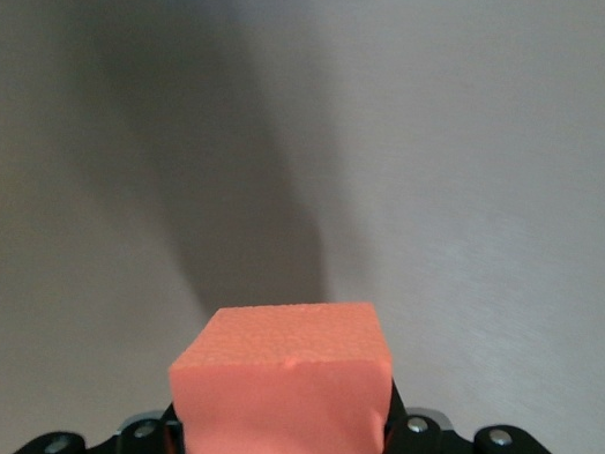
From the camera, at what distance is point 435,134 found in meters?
0.216

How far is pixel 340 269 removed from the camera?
0.231 metres

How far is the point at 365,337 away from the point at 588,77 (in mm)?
173

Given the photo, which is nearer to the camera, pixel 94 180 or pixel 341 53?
pixel 341 53

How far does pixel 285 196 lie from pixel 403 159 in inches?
2.44

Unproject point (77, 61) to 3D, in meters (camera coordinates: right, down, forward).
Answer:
(-0.116, -0.085, 0.233)

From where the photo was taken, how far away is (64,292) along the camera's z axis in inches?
9.91

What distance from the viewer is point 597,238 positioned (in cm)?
21.3

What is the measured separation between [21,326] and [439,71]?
10.39 inches

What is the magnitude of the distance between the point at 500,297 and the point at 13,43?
0.933 feet

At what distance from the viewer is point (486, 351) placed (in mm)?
227

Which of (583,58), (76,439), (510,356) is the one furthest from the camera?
(510,356)

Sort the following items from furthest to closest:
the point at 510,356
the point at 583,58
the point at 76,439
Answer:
the point at 510,356 > the point at 583,58 > the point at 76,439

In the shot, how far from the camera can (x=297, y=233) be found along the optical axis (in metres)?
0.231

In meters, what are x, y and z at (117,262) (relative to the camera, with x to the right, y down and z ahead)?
(-0.100, 0.019, 0.245)

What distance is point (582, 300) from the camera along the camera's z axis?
218 millimetres

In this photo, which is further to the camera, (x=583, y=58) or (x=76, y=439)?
(x=583, y=58)

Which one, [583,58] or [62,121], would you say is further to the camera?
[62,121]

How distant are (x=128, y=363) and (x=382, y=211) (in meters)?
0.163

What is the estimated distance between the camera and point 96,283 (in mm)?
249

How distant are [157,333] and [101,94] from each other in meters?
0.130

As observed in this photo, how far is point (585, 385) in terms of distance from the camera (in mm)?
223

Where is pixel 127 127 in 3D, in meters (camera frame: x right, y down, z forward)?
(-0.091, -0.052, 0.234)
